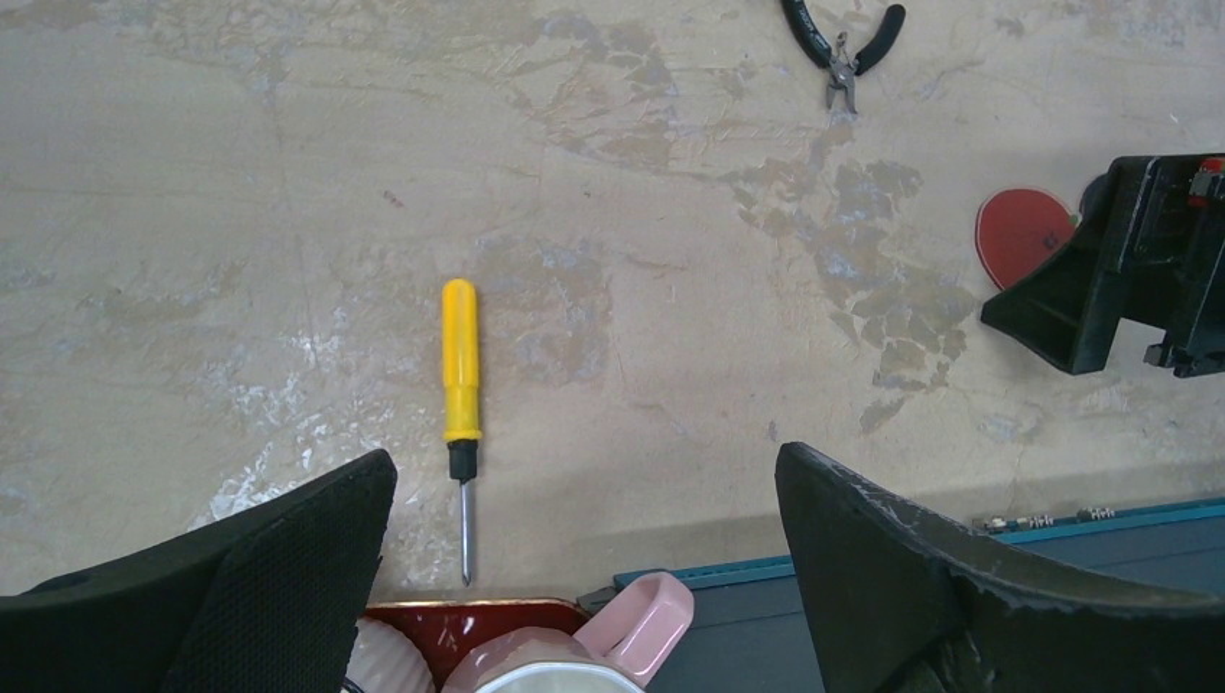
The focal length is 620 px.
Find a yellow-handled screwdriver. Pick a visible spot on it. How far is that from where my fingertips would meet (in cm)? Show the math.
Where the fingertips would meet: pixel (589, 457), depth ≈ 14.8 cm
Yellow-handled screwdriver: pixel (461, 345), depth ≈ 30.4 cm
Forward = object depth - fingertip depth = 30.4 - 14.8 = 15.6 cm
Right of the fingertips ≈ -7.1 cm
Down from the fingertips ≈ -2.8 cm
Distance = sqrt(forward^2 + right^2 + down^2) = sqrt(15.6^2 + (-7.1)^2 + (-2.8)^2) = 17.4 cm
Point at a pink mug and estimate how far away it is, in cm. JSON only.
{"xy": [601, 660], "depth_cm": 19.7}
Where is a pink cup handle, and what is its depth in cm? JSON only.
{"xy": [636, 628], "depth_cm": 21.3}
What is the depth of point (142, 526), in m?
0.277
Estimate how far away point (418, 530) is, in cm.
29.6
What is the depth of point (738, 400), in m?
0.338
